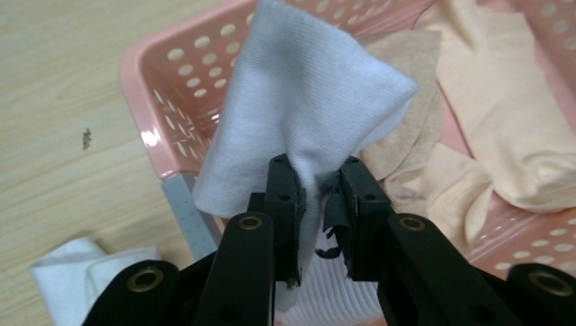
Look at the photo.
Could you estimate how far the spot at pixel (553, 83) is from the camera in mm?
About 228 mm.

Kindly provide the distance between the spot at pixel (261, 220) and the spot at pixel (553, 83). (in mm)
The distance is about 276 mm.

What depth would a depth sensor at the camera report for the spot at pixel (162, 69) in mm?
It's about 155 mm away.

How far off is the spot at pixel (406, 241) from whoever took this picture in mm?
About 65 mm.

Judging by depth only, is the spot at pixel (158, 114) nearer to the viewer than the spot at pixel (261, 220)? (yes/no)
no

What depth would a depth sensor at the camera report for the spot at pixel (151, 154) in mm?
The depth is 131 mm.

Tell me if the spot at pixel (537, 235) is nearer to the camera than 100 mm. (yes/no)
no

